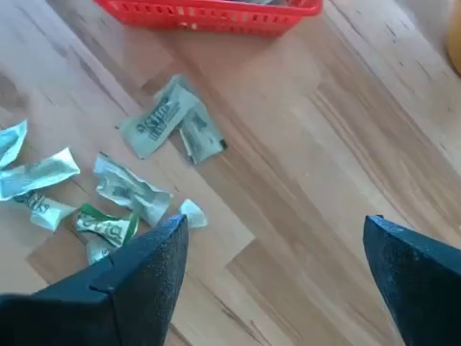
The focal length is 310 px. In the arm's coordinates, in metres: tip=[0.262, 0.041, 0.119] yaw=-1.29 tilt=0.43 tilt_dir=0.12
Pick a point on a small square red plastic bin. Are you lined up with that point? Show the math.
Small square red plastic bin: at (210, 14)
Where the gripper would land: (251, 209)
Gap right in the picture ≈ -0.031 m
Gap up in the picture ≈ 0.130 m
Picture right, in the arm's axes = (cos(yaw), sin(yaw)) = (cos(-1.29), sin(-1.29)) = (0.277, -0.961)
Picture up, in the arm's axes = (-sin(yaw), cos(yaw)) = (0.961, 0.277)
Move = gap right × picture right + gap up × picture up = -0.031 × (0.277, -0.961) + 0.130 × (0.961, 0.277) = (0.116, 0.066) m
Target = tip + move = (0.262, 0.041) + (0.116, 0.066) = (0.378, 0.107) m
Distance to move = √(0.116² + 0.066²) = 0.133 m
Lined up (within 0.02 m)? 0.133 ≥ 0.02, so no
